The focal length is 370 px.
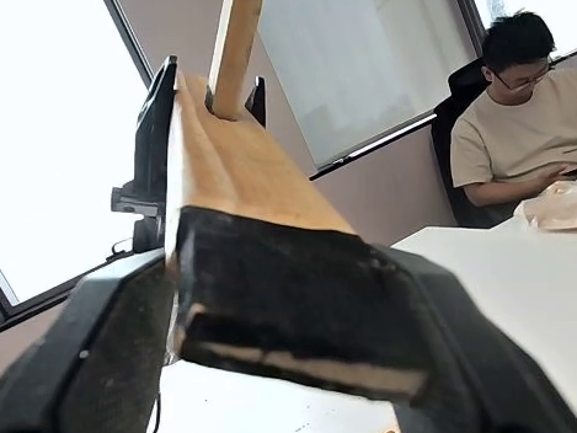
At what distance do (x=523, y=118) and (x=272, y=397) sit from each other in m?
1.203

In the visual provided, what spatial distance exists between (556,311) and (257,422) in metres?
0.405

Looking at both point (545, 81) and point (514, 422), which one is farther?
point (545, 81)

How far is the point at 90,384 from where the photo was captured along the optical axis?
6.1 centimetres

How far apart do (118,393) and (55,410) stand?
0.017m

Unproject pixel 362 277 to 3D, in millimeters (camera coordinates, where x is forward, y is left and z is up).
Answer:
(75, -15, -12)

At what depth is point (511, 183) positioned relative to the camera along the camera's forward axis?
1.242m

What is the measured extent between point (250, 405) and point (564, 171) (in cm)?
116.8

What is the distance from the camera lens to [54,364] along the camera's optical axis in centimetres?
5.8

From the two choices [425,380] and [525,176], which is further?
[525,176]

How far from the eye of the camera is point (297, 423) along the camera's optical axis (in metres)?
0.464

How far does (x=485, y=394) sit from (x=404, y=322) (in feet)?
0.060

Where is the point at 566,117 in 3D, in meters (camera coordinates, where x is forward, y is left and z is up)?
(1.202, -0.865, 0.306)

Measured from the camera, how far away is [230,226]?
0.242 ft

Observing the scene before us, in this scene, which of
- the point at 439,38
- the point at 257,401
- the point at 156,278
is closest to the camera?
the point at 156,278

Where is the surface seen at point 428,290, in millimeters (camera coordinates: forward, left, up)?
(72, -27, -14)

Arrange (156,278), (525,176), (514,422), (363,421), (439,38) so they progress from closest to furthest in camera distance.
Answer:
(514,422), (156,278), (363,421), (525,176), (439,38)

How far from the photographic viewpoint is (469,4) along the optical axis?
186.8 centimetres

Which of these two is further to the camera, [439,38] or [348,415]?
[439,38]

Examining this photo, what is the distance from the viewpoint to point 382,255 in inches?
3.20

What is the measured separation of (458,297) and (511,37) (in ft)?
4.333

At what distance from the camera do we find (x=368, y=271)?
7.6cm

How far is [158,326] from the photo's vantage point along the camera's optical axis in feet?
0.280
